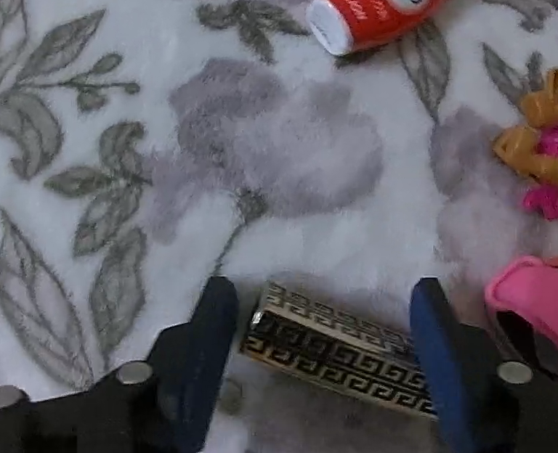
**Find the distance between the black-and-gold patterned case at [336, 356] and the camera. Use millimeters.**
113

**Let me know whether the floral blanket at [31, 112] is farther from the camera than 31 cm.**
no

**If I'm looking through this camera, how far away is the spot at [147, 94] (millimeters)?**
134

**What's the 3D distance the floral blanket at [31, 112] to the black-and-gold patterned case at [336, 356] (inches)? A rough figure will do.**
5

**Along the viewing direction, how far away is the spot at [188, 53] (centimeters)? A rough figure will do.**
14

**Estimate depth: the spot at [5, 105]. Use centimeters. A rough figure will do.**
13

